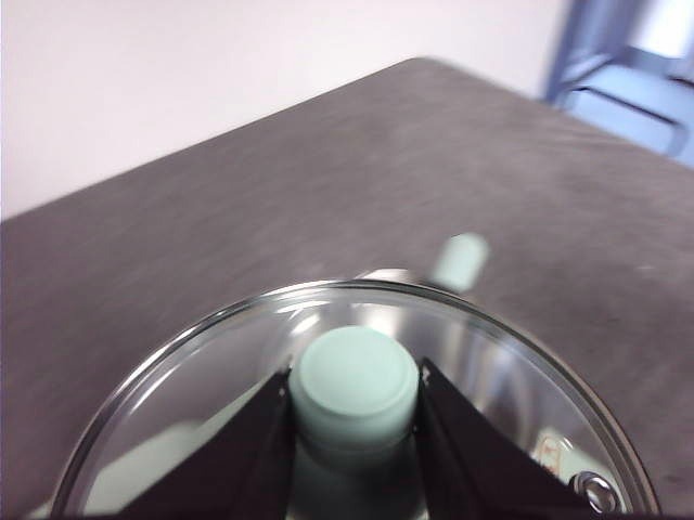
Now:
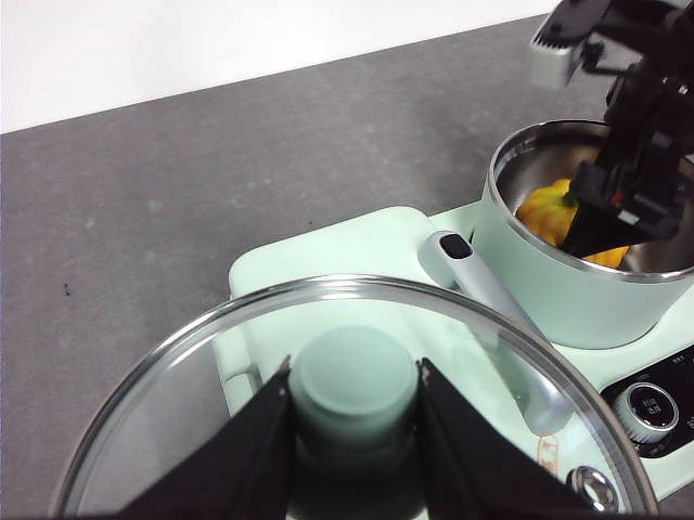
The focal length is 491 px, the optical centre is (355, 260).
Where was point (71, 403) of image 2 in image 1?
out of view
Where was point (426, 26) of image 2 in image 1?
[190, 129]
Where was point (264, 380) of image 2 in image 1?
moved
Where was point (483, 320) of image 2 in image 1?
moved
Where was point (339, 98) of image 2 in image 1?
[91, 238]
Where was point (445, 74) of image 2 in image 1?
[221, 183]
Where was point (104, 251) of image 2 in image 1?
out of view
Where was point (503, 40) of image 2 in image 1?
[280, 132]
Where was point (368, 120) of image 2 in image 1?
[132, 263]
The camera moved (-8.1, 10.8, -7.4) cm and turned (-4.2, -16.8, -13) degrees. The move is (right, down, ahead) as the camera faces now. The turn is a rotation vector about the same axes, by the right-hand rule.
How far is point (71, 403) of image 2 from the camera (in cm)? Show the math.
Same point in image 1: out of view, so can't triangulate
Depth by eye ~ 38.2 cm
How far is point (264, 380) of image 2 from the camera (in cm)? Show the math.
Same point in image 1: it moved, so can't triangulate
Depth by eye ~ 15.5 cm
